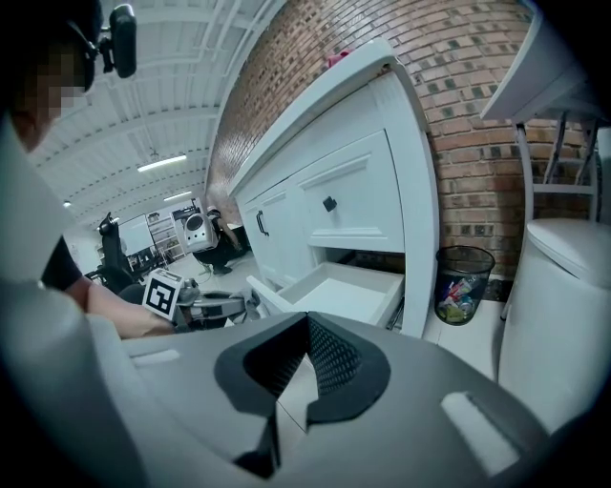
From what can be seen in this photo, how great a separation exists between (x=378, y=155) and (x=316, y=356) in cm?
28.2

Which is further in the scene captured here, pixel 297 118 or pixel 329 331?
pixel 297 118

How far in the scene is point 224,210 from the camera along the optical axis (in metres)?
3.329

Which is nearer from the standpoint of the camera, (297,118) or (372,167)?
(372,167)

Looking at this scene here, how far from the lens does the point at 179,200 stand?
424.3cm

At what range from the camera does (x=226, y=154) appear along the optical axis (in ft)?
6.752

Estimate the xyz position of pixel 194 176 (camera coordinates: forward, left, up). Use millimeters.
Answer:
(3949, 3871, 2237)

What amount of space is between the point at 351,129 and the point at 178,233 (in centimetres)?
631.2

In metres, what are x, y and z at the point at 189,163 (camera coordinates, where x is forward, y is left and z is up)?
(3.314, 3.554, 2.374)

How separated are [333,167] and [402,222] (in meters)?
0.175

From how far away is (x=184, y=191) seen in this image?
4319 millimetres

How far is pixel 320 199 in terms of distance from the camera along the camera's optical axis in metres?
0.352

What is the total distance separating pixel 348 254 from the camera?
0.592 metres

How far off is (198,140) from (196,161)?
1002mm

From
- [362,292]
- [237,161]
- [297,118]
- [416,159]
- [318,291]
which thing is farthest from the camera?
[237,161]

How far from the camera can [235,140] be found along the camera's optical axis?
1.643m

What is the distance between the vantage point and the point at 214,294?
0.915ft

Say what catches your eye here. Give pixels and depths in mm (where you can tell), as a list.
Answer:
- toilet [563, 314]
- open drawer [334, 291]: 411 mm
- wire waste bin [462, 281]
- cabinet [325, 210]: 354 mm
